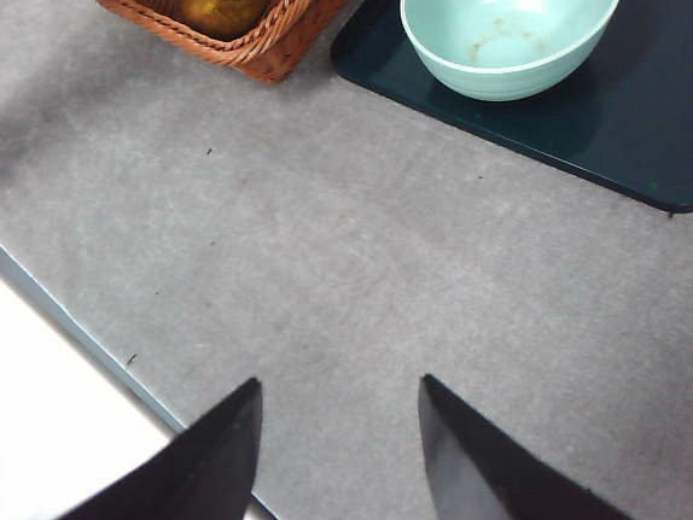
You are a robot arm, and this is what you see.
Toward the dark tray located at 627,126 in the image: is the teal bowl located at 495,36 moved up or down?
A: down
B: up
A: down
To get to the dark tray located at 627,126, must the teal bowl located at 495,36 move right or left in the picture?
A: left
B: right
B: right
